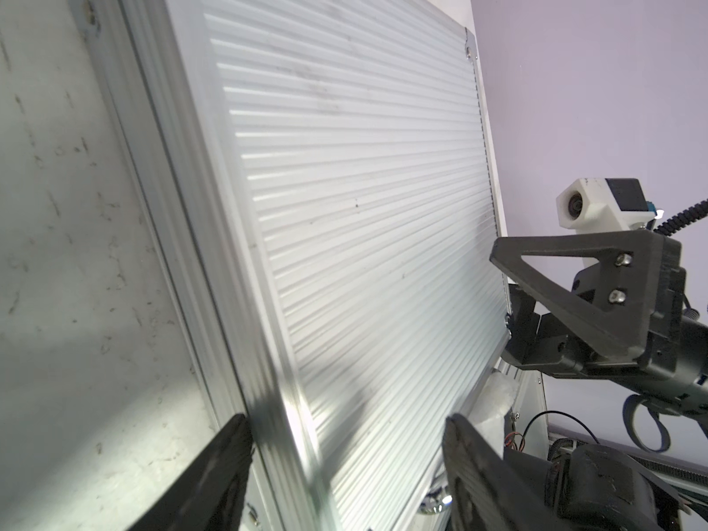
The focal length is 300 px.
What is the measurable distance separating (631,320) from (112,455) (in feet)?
0.782

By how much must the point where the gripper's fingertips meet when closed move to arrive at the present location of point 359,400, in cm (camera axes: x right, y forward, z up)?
(0.2, 0.8, 0.5)

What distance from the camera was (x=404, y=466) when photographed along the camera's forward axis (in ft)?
0.409

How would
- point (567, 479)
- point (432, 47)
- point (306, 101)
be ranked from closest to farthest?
point (306, 101), point (432, 47), point (567, 479)

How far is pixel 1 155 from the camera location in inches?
3.38

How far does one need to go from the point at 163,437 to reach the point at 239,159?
104mm

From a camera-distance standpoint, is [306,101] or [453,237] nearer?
[306,101]

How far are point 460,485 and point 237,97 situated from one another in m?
0.111

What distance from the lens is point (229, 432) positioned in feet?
0.278

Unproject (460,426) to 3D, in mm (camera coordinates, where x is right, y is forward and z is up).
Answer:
(30, 83, -42)

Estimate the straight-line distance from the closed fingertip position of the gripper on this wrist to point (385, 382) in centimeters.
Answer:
2.3

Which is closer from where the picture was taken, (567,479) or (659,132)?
(567,479)

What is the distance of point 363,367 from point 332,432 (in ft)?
0.071

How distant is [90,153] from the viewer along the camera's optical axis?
10.0 cm

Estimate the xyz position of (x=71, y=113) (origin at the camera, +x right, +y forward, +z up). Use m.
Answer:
(-0.093, 0.097, 0.047)

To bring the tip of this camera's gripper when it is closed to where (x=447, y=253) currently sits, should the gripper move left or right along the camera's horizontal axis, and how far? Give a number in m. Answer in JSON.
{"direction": "right", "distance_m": 0.048}

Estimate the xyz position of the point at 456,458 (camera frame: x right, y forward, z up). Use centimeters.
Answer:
(2.8, 8.2, -4.9)

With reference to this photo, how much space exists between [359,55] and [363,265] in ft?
0.233

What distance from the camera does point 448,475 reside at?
0.090m

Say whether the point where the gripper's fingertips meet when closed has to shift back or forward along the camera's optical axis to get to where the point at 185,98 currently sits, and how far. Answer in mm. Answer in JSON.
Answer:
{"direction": "back", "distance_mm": 30}

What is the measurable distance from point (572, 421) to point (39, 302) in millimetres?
784

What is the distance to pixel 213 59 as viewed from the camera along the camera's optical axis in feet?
0.226

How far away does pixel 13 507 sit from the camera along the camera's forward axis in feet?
0.280

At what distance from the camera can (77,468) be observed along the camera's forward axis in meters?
0.096

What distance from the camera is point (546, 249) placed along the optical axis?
17.8 cm

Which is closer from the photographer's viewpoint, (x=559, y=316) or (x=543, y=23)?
(x=559, y=316)

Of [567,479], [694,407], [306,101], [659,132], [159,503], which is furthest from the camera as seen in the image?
[659,132]
